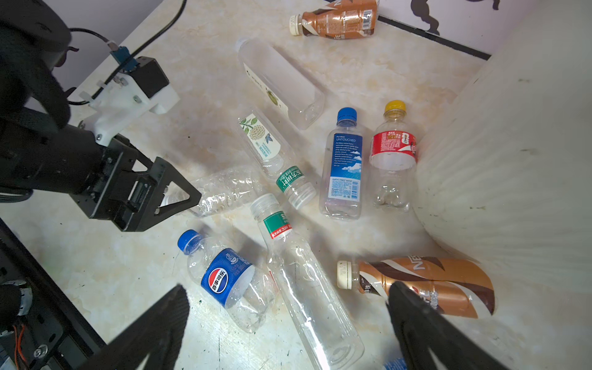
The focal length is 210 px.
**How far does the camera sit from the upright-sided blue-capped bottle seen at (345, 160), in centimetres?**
28.6 centimetres

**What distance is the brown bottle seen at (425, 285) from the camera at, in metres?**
0.233 metres

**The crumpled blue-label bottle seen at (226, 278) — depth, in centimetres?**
25.4 centimetres

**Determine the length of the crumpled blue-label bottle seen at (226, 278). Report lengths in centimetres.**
15.5 centimetres

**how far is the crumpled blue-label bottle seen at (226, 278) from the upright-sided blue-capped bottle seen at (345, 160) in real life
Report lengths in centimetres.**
21.0 centimetres

